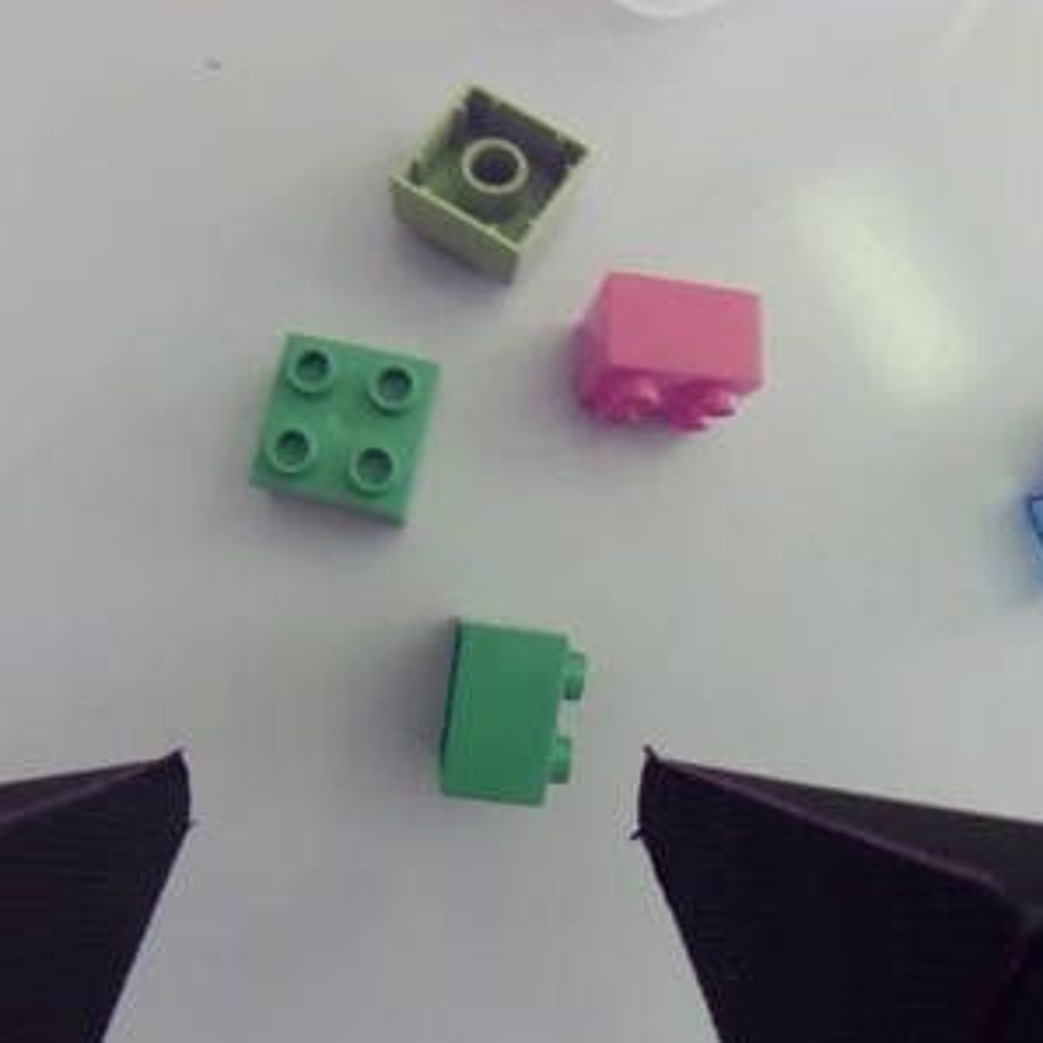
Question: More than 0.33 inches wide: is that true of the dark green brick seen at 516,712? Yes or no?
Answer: Yes.

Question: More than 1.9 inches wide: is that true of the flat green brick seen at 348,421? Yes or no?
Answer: No.

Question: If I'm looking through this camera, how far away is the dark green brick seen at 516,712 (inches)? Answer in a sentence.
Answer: The distance from the camera to the dark green brick seen at 516,712 is 5.4 inches.

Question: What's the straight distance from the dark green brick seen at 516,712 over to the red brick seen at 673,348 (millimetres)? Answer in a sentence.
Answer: In the real scene, the dark green brick seen at 516,712 and the red brick seen at 673,348 are separated by 72 millimetres, point to point.

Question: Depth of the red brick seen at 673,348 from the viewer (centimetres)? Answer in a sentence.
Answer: The red brick seen at 673,348 has a depth from the camera of 13.7 centimetres.

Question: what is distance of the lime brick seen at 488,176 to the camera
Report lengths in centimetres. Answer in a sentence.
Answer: In camera coordinates, the lime brick seen at 488,176 has a depth of 15.6 centimetres.

